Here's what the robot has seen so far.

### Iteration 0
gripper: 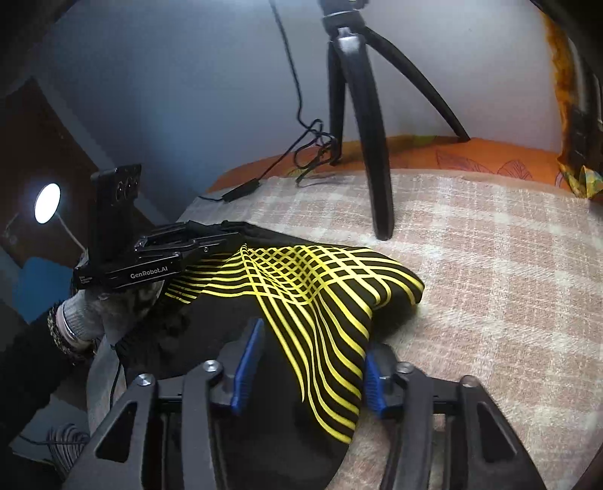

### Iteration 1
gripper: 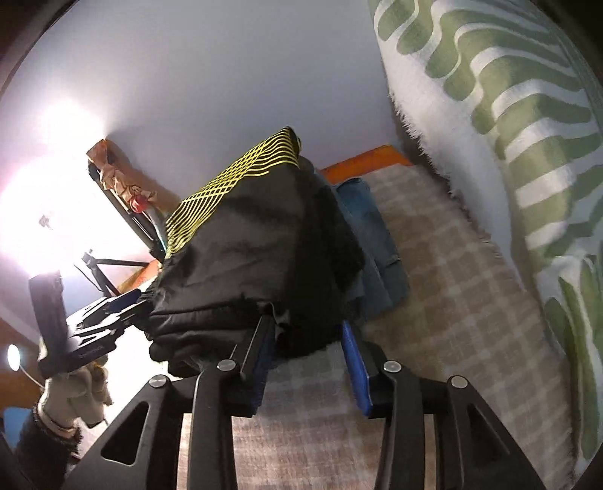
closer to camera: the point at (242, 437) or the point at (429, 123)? point at (242, 437)
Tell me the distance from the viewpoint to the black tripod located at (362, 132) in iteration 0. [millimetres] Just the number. 138
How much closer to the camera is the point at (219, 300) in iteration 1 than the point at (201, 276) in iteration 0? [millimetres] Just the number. 45
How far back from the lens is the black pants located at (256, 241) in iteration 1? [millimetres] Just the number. 177
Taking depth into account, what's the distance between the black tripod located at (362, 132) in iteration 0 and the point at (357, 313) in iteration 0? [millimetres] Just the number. 119
